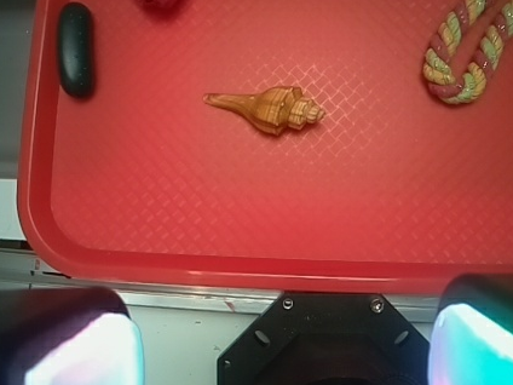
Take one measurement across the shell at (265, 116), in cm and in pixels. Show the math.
Actual size ≈ 2.9 cm
Edge pixels: (263, 93), (268, 135)
Apparent size = √((268 − 263)² + (135 − 93)²) = 42 px
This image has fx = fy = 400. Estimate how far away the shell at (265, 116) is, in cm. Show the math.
Distance from the camera = focal length × actual size / apparent size = 400 × 2.9 / 42 = 27.6 cm
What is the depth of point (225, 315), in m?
0.285
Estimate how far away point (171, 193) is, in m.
0.291
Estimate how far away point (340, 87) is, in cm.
29.3
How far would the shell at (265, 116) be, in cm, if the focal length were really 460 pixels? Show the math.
Distance from the camera = focal length × actual size / apparent size = 460 × 2.9 / 42 = 31.8 cm
